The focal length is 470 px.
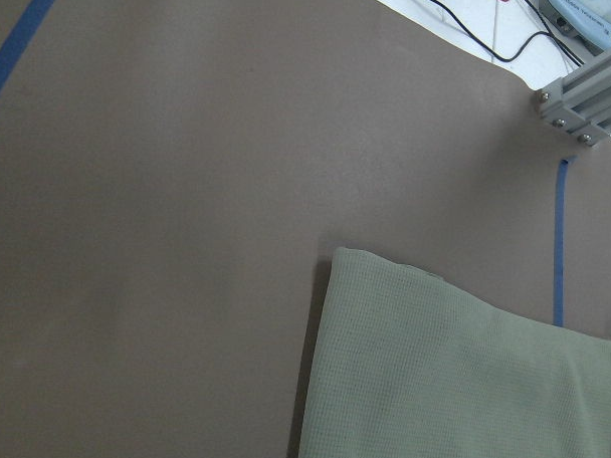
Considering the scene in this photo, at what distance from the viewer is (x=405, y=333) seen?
29.2 centimetres

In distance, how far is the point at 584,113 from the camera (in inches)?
15.55

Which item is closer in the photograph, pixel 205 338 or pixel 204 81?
pixel 205 338

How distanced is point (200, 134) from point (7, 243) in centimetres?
11.5

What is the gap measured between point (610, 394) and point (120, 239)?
36.7cm

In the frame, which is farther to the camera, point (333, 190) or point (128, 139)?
point (333, 190)

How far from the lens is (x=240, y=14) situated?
1.033 ft

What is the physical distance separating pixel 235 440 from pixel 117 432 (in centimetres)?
5.7

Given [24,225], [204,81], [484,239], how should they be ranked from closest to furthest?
[24,225] < [204,81] < [484,239]

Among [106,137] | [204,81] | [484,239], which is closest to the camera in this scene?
[106,137]

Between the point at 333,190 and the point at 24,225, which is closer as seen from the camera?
the point at 24,225

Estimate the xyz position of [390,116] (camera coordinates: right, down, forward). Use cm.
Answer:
(6.2, -8.3, 34.4)

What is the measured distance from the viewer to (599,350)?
1.183 ft

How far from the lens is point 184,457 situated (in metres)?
0.23

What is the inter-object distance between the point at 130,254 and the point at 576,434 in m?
0.32

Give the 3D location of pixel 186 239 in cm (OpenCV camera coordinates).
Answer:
(-6.5, 0.6, 25.6)

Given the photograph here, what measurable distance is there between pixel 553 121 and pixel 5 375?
43.7 cm

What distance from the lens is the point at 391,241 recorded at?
1.029ft

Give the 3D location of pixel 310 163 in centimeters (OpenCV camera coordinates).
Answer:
(0.3, -4.3, 30.4)

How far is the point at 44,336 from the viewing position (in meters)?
0.22

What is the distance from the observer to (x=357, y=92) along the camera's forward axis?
0.34 metres

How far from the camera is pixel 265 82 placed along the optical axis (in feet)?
1.01

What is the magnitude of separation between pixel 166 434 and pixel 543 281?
0.29 meters
